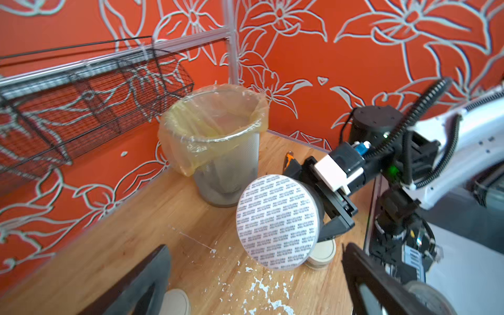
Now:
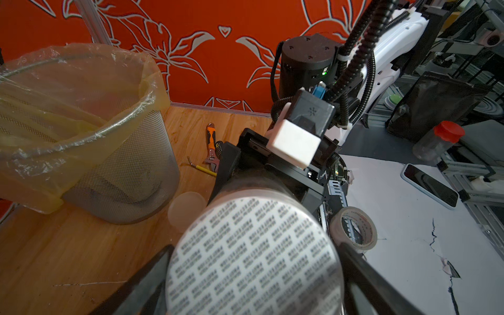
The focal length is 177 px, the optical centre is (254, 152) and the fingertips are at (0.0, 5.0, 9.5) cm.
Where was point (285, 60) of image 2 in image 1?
[354, 120]
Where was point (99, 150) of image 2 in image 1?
[223, 147]
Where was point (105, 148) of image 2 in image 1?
[226, 147]
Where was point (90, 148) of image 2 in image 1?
[220, 145]
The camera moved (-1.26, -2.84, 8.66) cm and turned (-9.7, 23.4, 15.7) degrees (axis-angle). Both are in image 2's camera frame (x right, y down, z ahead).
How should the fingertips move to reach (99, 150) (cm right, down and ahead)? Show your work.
Same point in image 1: (223, 147)
Lens distortion: small
Without the rotation = (223, 147) rotated by (9.7, -23.4, -15.7) degrees = (132, 135)
Parallax in x = 132 - 99 = 33 px
Pixels from centre = 132 - 254 = -122 px
Depth = (focal length * move right - pixels from centre * move ahead) / parallax = (177 * (-1.26) - (-122) * 8.66) / 33 = (-223.02 - (-1056.52)) / 33 = 833.5 / 33 = 25.3 cm
Right of the camera ≈ -22.4 cm
Down from the camera ≈ -0.3 cm
Offset = (right, down, depth) - fingertips = (-22.4, -0.3, 25.3) - (0.0, 5.0, 9.5) = (-22.4, -5.3, 15.8) cm
Between the fingers? no
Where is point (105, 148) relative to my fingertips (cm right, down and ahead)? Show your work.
Same point in image 1: (226, 147)
Lens distortion: small
Without the rotation = (226, 147) rotated by (9.7, -23.4, -15.7) degrees = (136, 134)
Parallax in x = 136 - 105 = 31 px
Pixels from centre = 136 - 254 = -118 px
Depth = (focal length * move right - pixels from centre * move ahead) / parallax = (177 * (-1.26) - (-118) * 8.66) / 31 = (-223.02 - (-1021.88)) / 31 = 798.86 / 31 = 25.8 cm
Right of the camera = (x - centre x) * depth / focal length = (105 - 254) * 25.8 / 177 = -21.7 cm
Down from the camera = (y - centre y) * depth / focal length = (148 - 152) * 25.8 / 177 = -0.6 cm
Offset = (right, down, depth) - fingertips = (-21.7, -0.6, 25.8) - (0.0, 5.0, 9.5) = (-21.7, -5.6, 16.3) cm
Between the fingers? no
